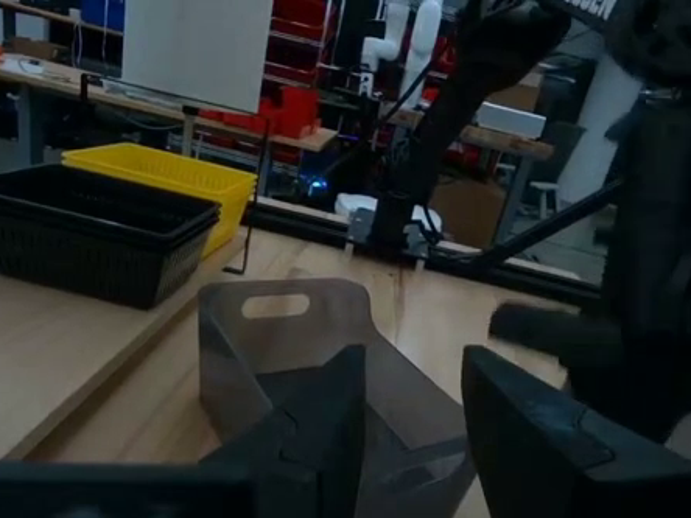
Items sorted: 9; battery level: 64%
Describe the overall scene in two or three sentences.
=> A gripper is held over a wooden work surface with a greyish, open-topped container that has a handle slot. Black and yellow baskets sit to the left, and a dark robot arm stands on the right. Behind them is a workshop area with benches, red bins and white robot-like arms.
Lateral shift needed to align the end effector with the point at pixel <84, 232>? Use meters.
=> 0.210 m left.
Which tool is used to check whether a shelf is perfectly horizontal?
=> A spirit level
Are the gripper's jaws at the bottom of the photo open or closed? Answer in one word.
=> Open
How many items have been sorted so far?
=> 9 items
